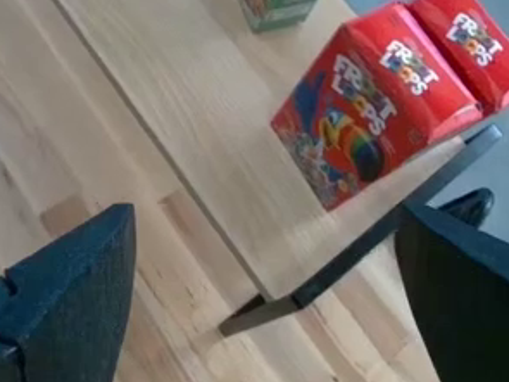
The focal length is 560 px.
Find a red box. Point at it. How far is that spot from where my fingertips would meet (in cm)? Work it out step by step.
Where the fingertips would meet: at (274, 225), depth: about 10.9 cm
Red box: at (378, 102), depth: about 28.7 cm
Ahead = object depth - fingertip depth = 28.7 - 10.9 = 17.8 cm
Right of the fingertips: about 7.1 cm
Down from the fingertips: about -3.2 cm
Straight-line distance = sqrt(ahead^2 + right^2 + down^2) = sqrt(17.8^2 + 7.1^2 + (-3.2)^2) = 19.4 cm
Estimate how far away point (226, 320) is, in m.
0.442
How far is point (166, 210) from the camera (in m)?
0.497
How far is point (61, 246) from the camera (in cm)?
8.5
